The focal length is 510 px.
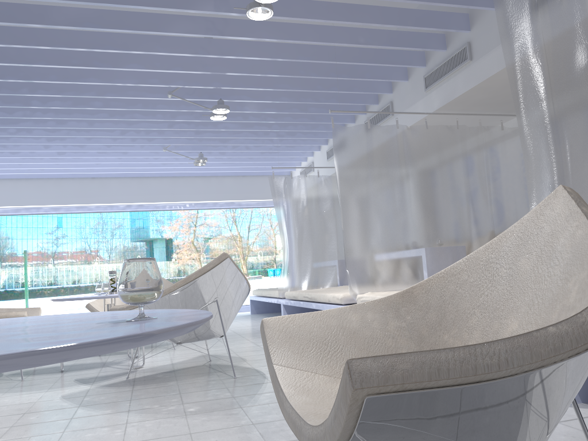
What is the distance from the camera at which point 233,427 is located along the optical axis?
2031 millimetres

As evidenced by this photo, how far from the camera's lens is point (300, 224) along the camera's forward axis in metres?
6.51

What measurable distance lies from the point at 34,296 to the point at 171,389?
8.11 meters

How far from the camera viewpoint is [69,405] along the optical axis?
2.62 meters

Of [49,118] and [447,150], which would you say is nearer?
[447,150]

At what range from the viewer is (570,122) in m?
2.28

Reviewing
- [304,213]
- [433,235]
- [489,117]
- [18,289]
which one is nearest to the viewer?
[433,235]

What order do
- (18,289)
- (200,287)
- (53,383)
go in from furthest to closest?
(18,289) → (53,383) → (200,287)

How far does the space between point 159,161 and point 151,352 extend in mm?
4036

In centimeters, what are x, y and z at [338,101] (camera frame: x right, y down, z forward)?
(50, -133, 567)

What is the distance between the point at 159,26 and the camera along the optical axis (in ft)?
12.5

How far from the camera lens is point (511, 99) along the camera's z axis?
4511mm

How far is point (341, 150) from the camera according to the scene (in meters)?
4.35

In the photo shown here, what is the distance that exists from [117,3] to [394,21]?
2.04 meters

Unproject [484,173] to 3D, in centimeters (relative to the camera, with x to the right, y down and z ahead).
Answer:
(177, -44, 473)

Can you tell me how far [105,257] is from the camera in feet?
33.3

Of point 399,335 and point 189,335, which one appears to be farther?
point 189,335

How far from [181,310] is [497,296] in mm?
776

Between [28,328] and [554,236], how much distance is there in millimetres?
1079

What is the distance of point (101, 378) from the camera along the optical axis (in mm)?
3365

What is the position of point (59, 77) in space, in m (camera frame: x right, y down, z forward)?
(-2.11, -1.29, 4.58)

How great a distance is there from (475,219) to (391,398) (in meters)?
4.26
